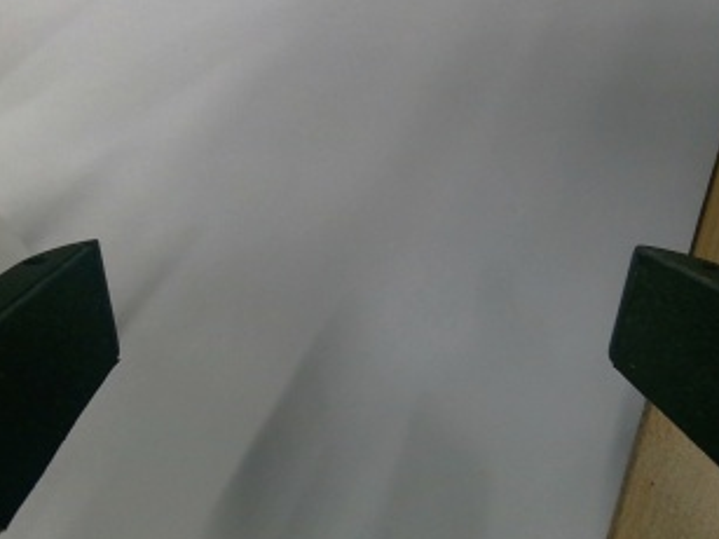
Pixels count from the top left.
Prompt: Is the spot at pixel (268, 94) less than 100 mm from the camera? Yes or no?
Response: No

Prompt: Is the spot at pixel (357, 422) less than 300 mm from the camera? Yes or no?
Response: Yes

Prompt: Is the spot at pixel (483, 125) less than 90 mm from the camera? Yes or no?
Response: No

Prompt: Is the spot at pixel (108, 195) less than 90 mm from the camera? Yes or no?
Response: No

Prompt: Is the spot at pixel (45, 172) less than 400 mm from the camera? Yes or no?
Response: Yes

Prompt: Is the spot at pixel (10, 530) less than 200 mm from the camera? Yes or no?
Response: Yes

